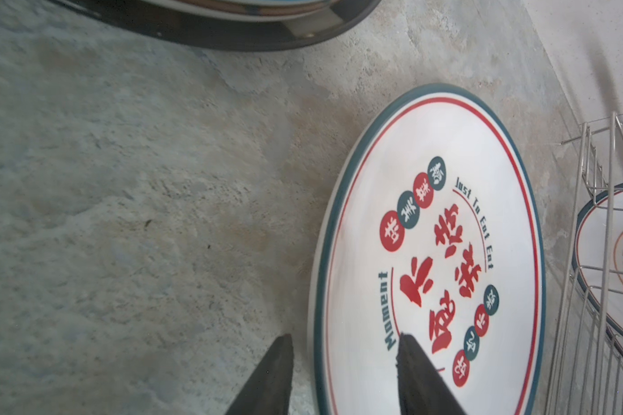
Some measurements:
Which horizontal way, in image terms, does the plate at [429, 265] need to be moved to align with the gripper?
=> left
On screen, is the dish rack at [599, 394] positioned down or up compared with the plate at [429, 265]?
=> down
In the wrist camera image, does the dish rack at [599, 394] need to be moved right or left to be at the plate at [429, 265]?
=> left
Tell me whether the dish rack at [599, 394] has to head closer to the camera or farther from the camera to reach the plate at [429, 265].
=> closer
